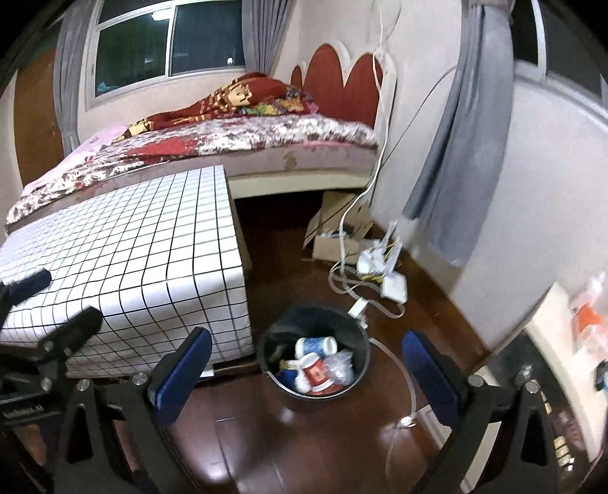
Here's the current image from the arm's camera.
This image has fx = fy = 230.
Check whether the blue-patterned paper cup at x=316, y=345 lies at a greater depth than the black bin at x=363, y=344. (Y/N)
Answer: Y
Can you estimate how far the black bin at x=363, y=344 is from the red paper cup at x=317, y=374? A rough figure will do. Tell me briefly.
Answer: roughly 133 mm
Tell me how far it is between the wooden floor at x=266, y=448 and the checked table at x=125, y=243. A rough figure will do. Tell me briefly.
Answer: About 600 mm, straight-line.
I need the actual distance from the surface at x=382, y=135 to the blue-patterned paper cup at x=316, y=345, not the on-screen one. A rough figure will do. Answer in a sentence.
Answer: It's about 955 mm.
distance from camera to the surface at x=209, y=402? A rough figure will do. Answer in a sentence.
Answer: That's 543 mm.
How far from the camera would you say the surface at x=476, y=228 is? A rough figure will do. Tell me briefly.
Answer: 532 mm, roughly.
Estimate the camera's range to the surface at x=201, y=78. A rough figure will do. Tell me briefly.
Answer: Looks like 1472 mm.
